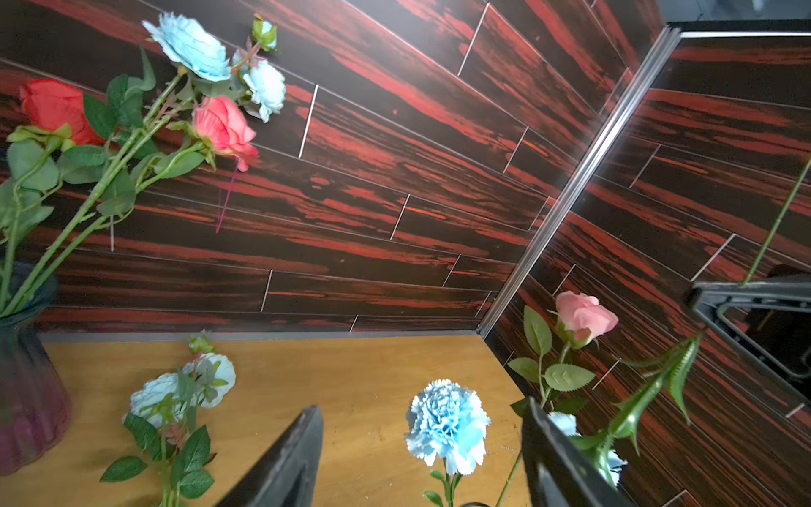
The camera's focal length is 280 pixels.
- L/R offset to the pink rose at (221, 125) from the tips (centimetres)? Roughly is fine.
- 21 cm to the left
- How far must I push the gripper forward so the fingertips line up with the blue bloom at (449, 421) (centimetres)? Roughly is fine.
- 8 cm
- What's the along-axis gap between the gripper tips and the pink rose at (221, 125) (centimetres)? Roughly is fine.
- 28 cm
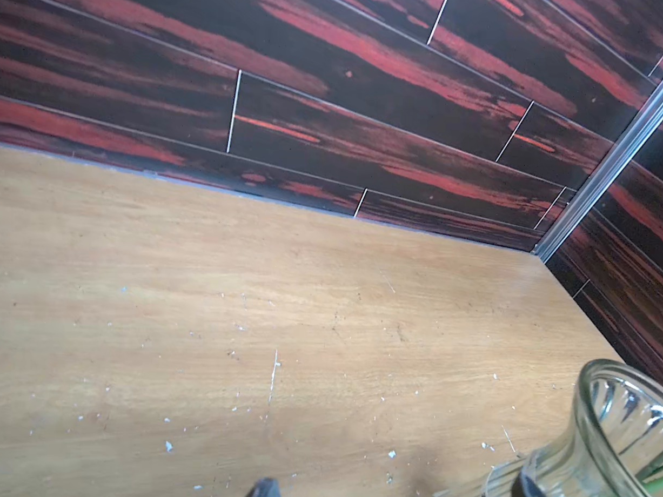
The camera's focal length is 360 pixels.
- L/R offset to the vase at (628, 420) from the tips (centimetres)? Roughly is fine.
- 13 cm to the right
- How far must I push the gripper forward so the fingertips line up with the vase at (628, 420) (centimetres)? Roughly is fine.
- 9 cm
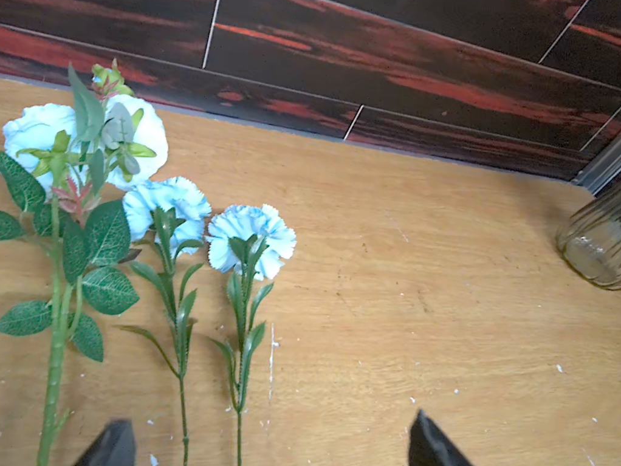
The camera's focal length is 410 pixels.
- How far must I push the gripper forward so the fingertips line up with the blue bloom at (242, 222) (centimetres)? Roughly is fine.
- 22 cm
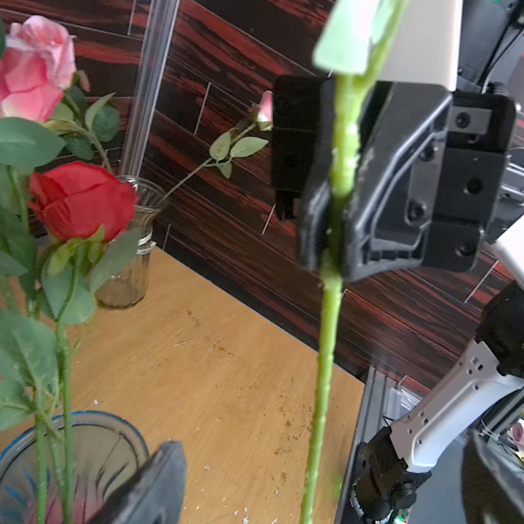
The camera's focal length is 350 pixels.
- How far must I push the gripper forward so the fingertips line up with the vase at (110, 450) (centimetres)? Roughly is fine.
- 13 cm
